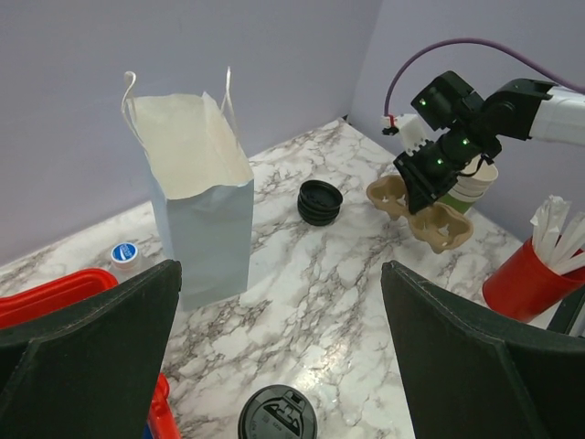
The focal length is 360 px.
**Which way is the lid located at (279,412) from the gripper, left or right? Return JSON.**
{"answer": "left"}

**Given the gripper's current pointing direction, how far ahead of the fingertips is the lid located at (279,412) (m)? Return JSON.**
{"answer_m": 0.015}

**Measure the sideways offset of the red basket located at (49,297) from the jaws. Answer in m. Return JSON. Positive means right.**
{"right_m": -0.227}

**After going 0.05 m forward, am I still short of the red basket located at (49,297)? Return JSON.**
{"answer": true}

